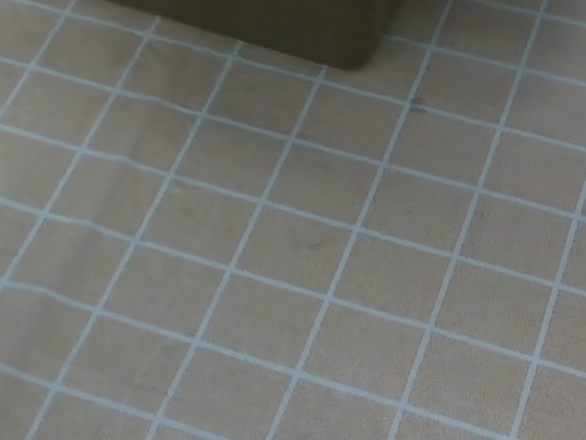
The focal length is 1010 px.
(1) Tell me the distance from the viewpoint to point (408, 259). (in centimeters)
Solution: 46.2 centimeters
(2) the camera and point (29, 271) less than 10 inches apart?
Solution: No
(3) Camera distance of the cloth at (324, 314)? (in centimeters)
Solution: 44.9 centimeters
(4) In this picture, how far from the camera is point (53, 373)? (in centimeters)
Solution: 44.1 centimeters
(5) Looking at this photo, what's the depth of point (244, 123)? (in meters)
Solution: 0.510 meters
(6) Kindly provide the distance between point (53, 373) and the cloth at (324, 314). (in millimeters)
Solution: 120 millimeters
